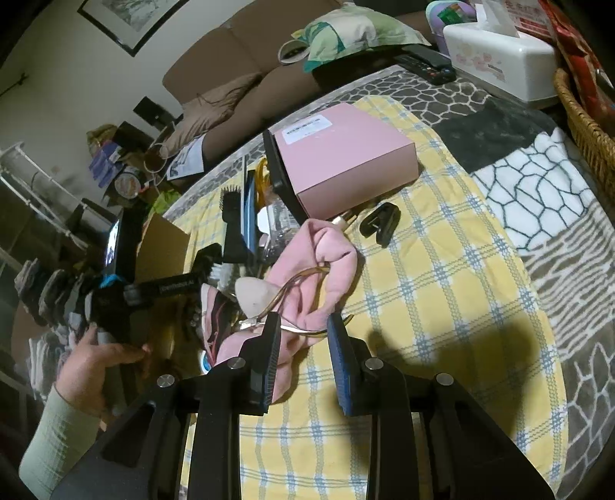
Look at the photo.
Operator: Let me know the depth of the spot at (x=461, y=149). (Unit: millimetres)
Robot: Depth: 186 mm.
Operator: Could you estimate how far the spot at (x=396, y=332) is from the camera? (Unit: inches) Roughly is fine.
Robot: 6 in from the camera.
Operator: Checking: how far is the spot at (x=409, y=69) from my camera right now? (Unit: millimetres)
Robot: 308 mm.
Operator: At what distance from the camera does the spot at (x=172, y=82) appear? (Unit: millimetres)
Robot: Depth: 1101 mm.
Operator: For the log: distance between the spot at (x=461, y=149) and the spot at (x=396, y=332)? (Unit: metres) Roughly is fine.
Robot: They're about 0.19 m apart.
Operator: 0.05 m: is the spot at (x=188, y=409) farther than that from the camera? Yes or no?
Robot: yes
